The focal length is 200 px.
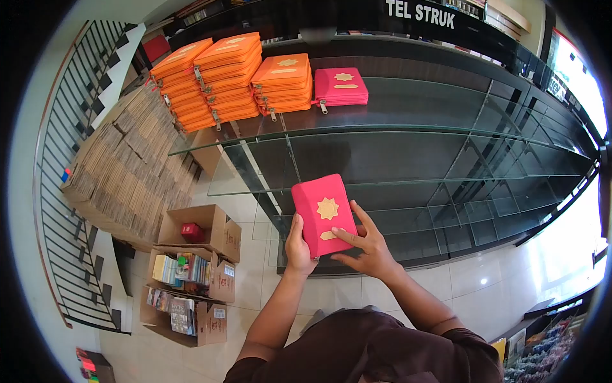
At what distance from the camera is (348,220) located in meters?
0.379

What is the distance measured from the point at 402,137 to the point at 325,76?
16.05 inches

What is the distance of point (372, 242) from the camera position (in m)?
0.347

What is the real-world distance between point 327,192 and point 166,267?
5.017 ft

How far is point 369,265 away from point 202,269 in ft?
5.023

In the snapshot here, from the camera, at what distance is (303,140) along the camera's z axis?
2.255ft

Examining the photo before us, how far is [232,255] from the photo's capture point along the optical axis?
1.523 meters

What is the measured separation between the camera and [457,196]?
0.950 meters

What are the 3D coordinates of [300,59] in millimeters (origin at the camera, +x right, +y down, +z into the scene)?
(-13, -285, 359)

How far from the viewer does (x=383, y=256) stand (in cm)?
34.5

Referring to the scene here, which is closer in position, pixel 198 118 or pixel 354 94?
pixel 354 94

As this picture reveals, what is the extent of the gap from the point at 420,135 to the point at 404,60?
323mm

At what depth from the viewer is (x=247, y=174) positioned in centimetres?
80.6

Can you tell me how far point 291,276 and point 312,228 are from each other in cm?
10.5

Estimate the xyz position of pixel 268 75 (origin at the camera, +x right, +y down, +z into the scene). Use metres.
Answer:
(-0.072, -0.217, 0.321)

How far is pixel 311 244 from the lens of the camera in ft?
1.253

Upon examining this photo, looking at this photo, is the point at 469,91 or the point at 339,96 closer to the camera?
the point at 339,96

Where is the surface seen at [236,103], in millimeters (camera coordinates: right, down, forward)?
(-143, -181, 362)

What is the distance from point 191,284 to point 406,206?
1.806 m

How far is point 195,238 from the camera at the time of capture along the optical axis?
1.697 m
